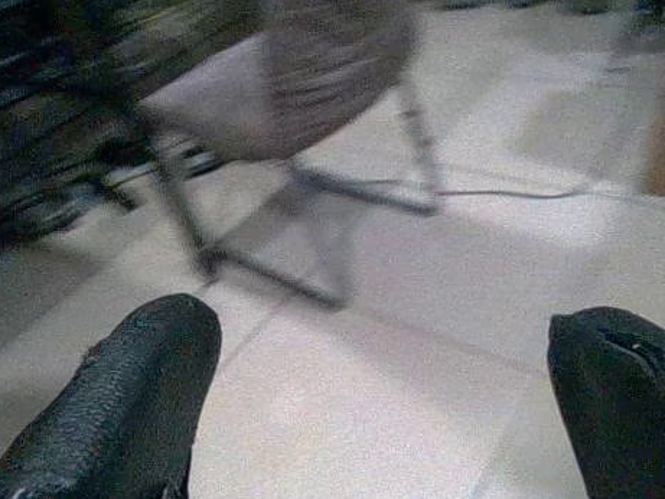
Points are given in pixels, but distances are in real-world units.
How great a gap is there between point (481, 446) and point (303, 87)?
636mm

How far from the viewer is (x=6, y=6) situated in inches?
34.64

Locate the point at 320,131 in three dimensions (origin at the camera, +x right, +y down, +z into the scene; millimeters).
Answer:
(-19, -196, 1001)

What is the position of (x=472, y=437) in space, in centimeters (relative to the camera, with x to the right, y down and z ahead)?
(22.9, 30.8, 94.4)

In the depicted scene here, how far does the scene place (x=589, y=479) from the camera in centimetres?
9.0

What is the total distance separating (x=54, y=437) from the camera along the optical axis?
0.200 ft

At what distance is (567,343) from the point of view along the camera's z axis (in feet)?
0.310

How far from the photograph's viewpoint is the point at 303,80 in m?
0.925

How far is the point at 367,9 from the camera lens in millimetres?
926

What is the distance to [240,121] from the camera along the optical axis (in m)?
1.035

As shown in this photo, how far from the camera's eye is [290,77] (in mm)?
912

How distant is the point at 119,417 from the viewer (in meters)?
0.065

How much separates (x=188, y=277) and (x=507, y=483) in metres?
0.861

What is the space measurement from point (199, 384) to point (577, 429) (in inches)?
2.40

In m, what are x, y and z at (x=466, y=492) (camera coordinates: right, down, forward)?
(0.206, 0.374, 0.883)
